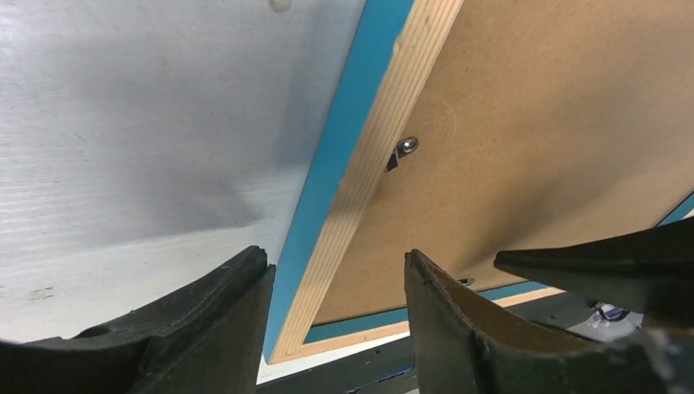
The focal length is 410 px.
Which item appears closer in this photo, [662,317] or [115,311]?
[115,311]

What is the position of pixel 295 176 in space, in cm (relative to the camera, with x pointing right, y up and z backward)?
(-1.9, 0.7, -15.1)

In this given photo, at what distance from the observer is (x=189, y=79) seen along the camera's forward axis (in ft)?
0.365

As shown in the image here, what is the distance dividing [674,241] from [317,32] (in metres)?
0.160

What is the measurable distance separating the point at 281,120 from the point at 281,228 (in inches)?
2.02

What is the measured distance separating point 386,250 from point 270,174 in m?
0.073

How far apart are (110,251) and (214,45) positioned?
8.2cm

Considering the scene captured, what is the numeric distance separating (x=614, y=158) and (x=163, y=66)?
0.224 meters

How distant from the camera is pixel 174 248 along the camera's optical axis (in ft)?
0.497

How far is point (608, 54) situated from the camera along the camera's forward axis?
0.160 m

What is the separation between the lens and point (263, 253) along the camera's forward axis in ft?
0.448

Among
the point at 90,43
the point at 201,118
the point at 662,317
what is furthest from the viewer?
the point at 662,317

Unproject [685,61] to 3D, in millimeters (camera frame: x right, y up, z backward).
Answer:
(154, 61, -186)

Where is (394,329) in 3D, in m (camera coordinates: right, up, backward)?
(0.028, -0.079, -0.243)

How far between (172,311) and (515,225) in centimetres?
19.4

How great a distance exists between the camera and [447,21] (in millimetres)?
108

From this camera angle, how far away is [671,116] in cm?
21.5

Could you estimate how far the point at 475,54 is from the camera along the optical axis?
133 millimetres

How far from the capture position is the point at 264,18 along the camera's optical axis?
10.8cm

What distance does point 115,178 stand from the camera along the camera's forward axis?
0.402ft

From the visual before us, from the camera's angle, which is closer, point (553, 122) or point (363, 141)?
point (363, 141)

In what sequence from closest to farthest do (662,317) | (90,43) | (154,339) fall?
(154,339)
(90,43)
(662,317)

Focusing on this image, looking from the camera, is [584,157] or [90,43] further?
[584,157]
